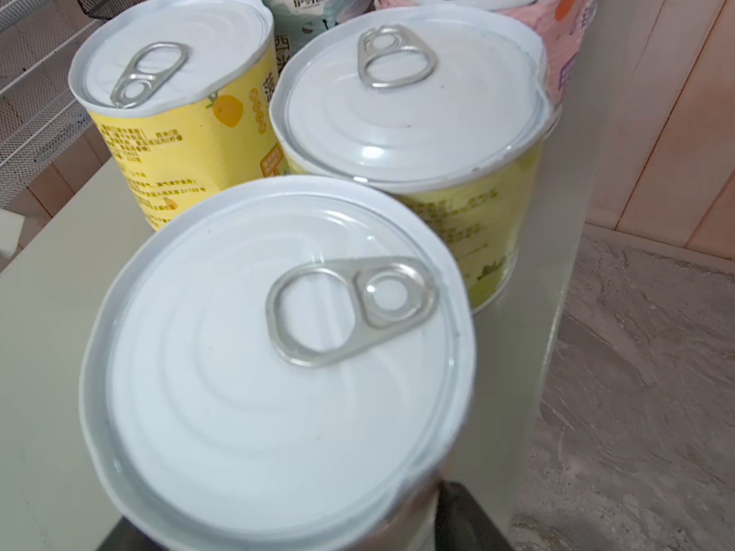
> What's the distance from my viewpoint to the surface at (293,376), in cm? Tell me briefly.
That's 8.1 cm.
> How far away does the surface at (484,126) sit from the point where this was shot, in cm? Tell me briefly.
11.6 cm or so.
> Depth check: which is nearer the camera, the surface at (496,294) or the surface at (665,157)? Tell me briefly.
That's the surface at (496,294).
